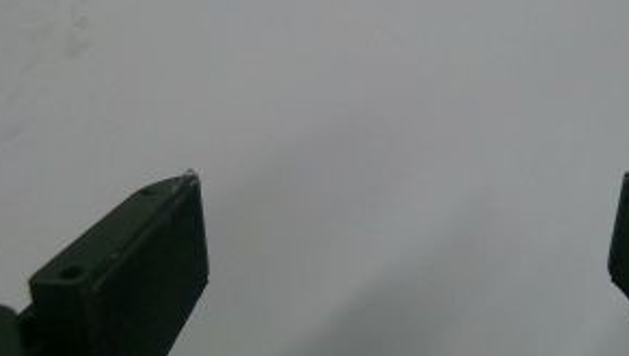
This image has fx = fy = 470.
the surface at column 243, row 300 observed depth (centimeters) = 15.3
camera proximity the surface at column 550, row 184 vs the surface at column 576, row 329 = surface at column 576, row 329
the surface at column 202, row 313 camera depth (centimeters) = 15.3
